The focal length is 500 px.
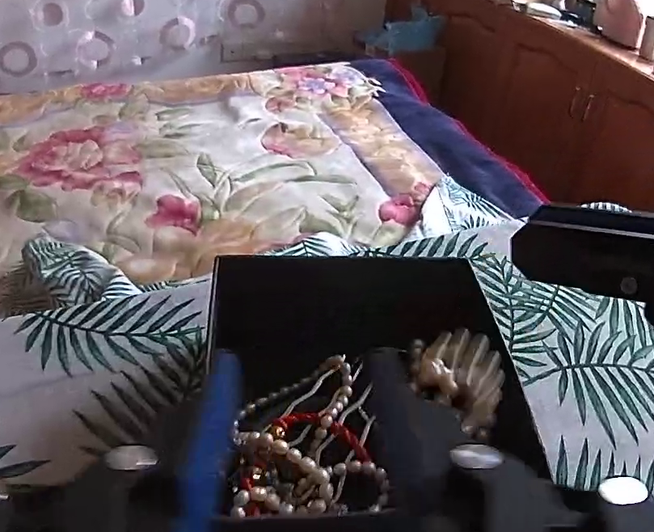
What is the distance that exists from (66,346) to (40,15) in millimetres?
1785

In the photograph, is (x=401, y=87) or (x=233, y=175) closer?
(x=233, y=175)

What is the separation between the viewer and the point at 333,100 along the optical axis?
120.7cm

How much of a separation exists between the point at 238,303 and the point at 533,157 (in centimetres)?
153.3

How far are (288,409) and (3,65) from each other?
76.12 inches

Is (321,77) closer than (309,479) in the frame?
No

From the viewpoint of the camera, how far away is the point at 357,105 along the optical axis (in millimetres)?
1193

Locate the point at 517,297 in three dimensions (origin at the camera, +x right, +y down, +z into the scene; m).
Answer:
(0.128, 0.022, 0.316)

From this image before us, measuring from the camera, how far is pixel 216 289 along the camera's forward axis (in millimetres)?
221

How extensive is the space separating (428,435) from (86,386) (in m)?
0.201

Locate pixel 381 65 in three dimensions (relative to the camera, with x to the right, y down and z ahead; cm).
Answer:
(16.9, -59.4, 139.5)

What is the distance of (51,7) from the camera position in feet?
4.737

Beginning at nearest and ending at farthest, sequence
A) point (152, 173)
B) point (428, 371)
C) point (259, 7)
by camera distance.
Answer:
point (428, 371) → point (152, 173) → point (259, 7)

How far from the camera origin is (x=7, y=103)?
39.99 inches

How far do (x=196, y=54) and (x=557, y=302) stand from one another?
74.23 inches

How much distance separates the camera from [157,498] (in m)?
0.073

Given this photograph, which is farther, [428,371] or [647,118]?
[647,118]

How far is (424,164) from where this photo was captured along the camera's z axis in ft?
3.300

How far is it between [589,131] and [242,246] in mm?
1132

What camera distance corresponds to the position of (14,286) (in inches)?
23.75

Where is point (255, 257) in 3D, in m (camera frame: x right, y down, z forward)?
(-0.033, -0.004, 0.231)

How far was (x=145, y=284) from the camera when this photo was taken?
65.7cm

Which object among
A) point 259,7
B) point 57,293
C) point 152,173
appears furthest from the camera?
point 259,7
